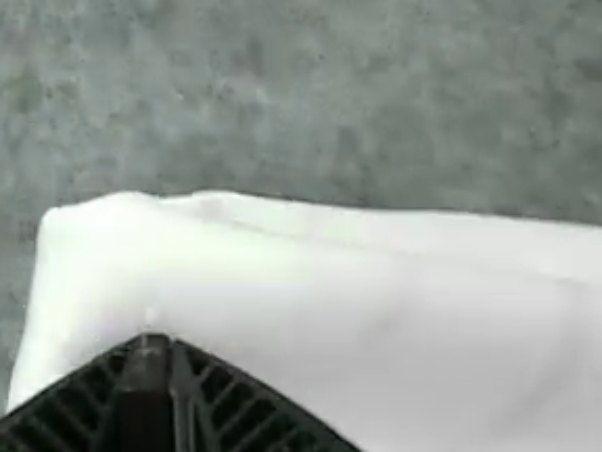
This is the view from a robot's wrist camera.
1. What distance is pixel (306, 155) from the camera at, in millimetres?
153
2. Figure out whether pixel (118, 409) or pixel (596, 331) is nearer the camera.
pixel (118, 409)
3. How far off is pixel (502, 82) from whoever took this picture, in millimetres?
161
